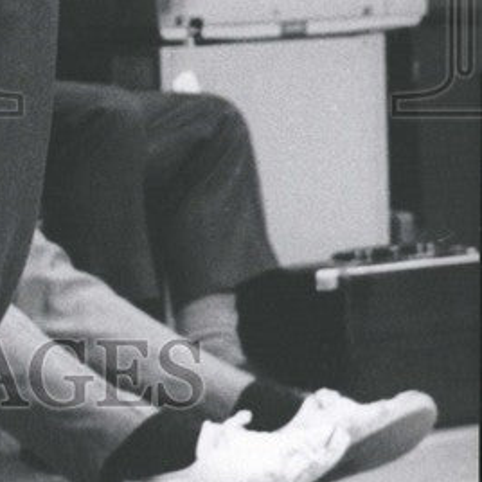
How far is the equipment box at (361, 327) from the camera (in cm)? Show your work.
Edge pixels: (243, 337), (481, 337)
True size ≈ 34.3 cm
Apparent size = 481 − 243 = 238 px
Focal length ≈ 5880 px
Distance from the camera = focal length × true size ÷ apparent size = 5880 × 34.3 ÷ 238 = 847.4 cm
